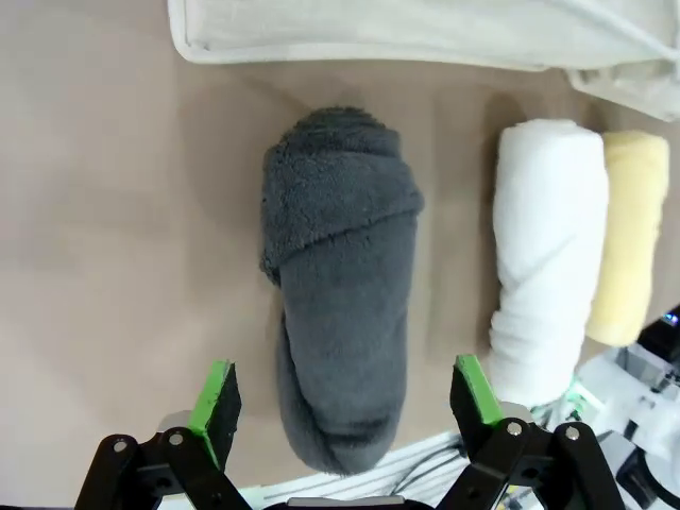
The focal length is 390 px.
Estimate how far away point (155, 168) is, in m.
0.191
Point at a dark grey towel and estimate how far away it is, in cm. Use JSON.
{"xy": [340, 286], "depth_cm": 17.5}
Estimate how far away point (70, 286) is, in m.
0.189
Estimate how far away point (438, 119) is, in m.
0.244
